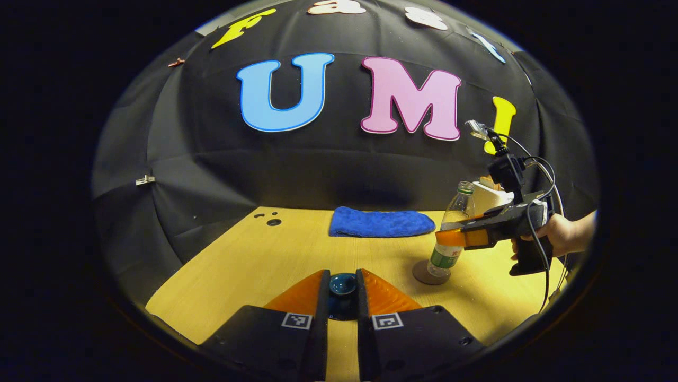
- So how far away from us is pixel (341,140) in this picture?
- That's 497 mm.
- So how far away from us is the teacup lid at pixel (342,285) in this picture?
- That's 117 mm.
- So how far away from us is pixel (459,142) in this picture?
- That's 452 mm.
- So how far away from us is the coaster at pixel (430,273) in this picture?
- That's 285 mm.
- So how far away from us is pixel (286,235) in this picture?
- That's 489 mm.
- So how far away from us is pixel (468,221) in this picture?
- That's 210 mm.
